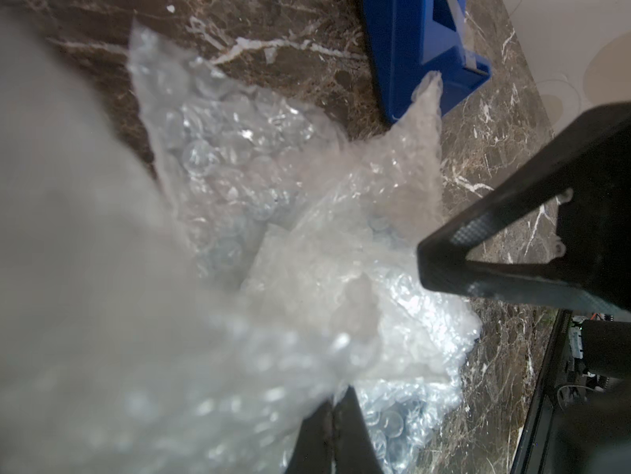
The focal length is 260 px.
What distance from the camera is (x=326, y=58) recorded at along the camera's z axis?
19.6cm

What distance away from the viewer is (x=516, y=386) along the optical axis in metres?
0.260

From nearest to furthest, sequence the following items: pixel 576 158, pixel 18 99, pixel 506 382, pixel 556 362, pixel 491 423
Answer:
1. pixel 576 158
2. pixel 18 99
3. pixel 491 423
4. pixel 506 382
5. pixel 556 362

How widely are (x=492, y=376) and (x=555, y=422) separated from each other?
5.19 inches

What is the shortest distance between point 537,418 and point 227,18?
43.6 cm

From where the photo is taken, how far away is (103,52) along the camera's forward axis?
128 mm

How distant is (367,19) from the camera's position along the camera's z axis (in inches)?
8.39

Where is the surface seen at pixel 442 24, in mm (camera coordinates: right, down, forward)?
(96, -150, 194)

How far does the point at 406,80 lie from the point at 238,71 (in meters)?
0.118

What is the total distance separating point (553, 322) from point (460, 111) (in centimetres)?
27.9

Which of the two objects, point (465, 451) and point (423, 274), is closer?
point (423, 274)

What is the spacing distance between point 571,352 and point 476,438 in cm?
20.5

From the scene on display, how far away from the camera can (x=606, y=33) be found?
1.248ft

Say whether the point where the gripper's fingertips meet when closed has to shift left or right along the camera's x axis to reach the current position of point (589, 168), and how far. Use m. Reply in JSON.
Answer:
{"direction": "right", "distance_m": 0.075}

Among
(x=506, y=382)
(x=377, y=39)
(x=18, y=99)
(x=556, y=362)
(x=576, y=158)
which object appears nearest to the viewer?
(x=576, y=158)

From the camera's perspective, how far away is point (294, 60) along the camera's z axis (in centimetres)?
18.1

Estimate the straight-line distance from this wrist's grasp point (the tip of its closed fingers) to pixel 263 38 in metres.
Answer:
0.190

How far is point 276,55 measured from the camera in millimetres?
174

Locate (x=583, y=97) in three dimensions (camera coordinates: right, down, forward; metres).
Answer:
(0.466, -0.226, 0.429)

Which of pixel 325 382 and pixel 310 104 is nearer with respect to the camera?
pixel 325 382

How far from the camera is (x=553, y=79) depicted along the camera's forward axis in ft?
1.456

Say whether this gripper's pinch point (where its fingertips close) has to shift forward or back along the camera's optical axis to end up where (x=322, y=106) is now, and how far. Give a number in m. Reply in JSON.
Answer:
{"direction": "forward", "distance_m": 0.092}

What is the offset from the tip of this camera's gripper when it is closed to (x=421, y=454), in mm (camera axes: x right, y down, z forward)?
(70, 95, 90)

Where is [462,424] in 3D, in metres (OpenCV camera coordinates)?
(0.121, 0.144, 0.211)

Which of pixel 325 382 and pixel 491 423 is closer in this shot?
pixel 325 382

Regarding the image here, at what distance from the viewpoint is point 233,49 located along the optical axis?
16.1 centimetres

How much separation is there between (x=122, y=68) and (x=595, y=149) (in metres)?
0.189
